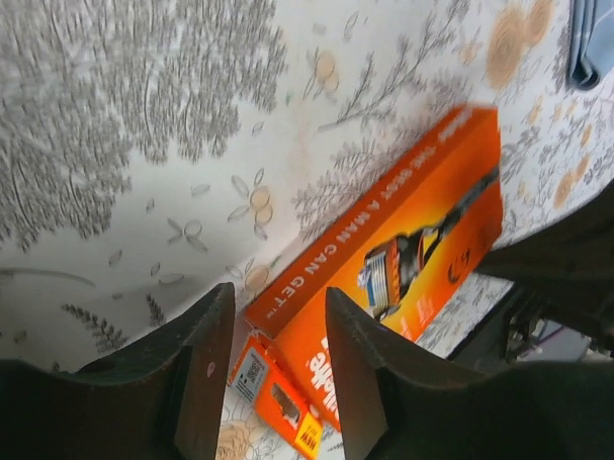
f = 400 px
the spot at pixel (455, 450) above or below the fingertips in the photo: below
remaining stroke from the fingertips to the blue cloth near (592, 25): 23 centimeters
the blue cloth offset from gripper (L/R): 23 centimeters to the right
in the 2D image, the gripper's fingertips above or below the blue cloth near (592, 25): below
